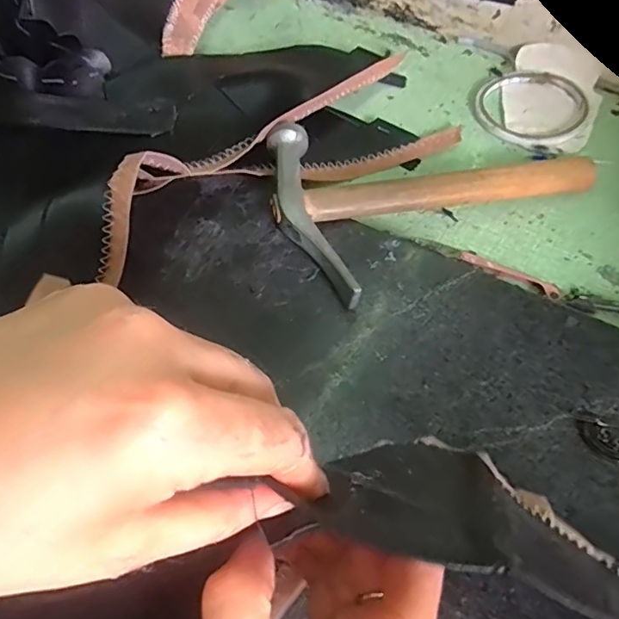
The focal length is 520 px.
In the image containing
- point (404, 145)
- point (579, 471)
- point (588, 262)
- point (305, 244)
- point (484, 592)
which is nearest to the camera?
point (484, 592)

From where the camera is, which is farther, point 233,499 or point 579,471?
point 579,471

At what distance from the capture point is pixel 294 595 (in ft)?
0.77

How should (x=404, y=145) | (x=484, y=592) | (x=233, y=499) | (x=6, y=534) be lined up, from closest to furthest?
1. (x=6, y=534)
2. (x=233, y=499)
3. (x=484, y=592)
4. (x=404, y=145)

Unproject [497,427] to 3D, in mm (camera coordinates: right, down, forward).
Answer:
(104, 65, 285)

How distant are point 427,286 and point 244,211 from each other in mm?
135

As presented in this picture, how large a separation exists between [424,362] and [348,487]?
13.4 centimetres

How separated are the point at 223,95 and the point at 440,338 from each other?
0.25 m

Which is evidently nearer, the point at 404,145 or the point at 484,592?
the point at 484,592

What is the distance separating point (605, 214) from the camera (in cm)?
38.0

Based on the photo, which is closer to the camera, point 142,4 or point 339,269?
point 339,269

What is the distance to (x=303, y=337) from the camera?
31.4cm

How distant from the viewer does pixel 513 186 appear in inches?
14.37

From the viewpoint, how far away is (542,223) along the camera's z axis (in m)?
0.38

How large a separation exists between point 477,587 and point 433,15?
46.2 cm

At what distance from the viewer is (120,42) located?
38.3 centimetres

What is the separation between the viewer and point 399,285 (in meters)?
0.33

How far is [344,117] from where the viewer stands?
429 millimetres

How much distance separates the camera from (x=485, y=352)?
0.31 meters

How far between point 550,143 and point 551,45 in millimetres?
94

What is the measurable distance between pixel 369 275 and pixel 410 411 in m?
0.09

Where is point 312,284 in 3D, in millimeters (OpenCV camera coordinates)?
(2, -16, 330)

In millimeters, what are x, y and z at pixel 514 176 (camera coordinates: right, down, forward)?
(145, -94, 364)
